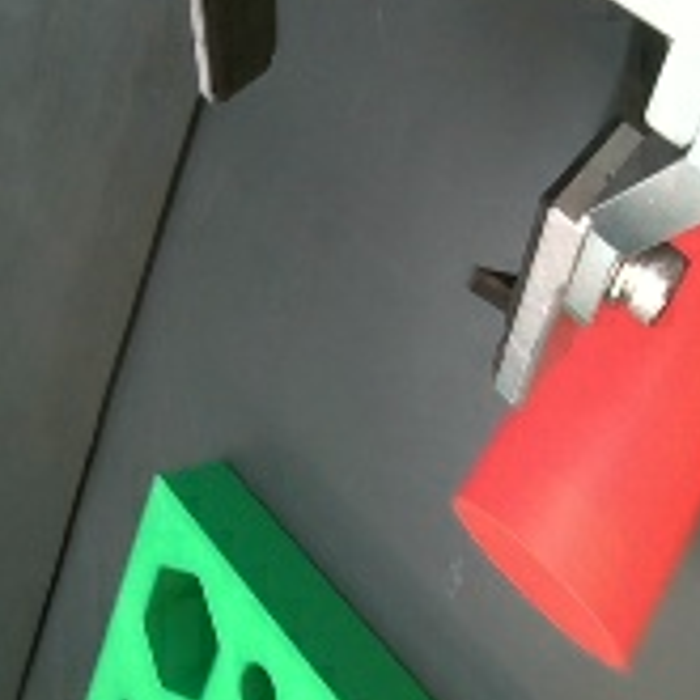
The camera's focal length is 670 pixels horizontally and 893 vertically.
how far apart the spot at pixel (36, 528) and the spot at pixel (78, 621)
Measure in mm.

Just about 57 mm.

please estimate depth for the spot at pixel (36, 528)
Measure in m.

Looks like 0.445 m.

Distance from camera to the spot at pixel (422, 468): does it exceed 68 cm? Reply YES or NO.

NO

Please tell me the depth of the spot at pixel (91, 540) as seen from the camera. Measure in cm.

About 44.7 cm.

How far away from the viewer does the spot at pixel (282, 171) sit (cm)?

I'd estimate 35.8 cm.

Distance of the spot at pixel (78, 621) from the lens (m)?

0.455 m.

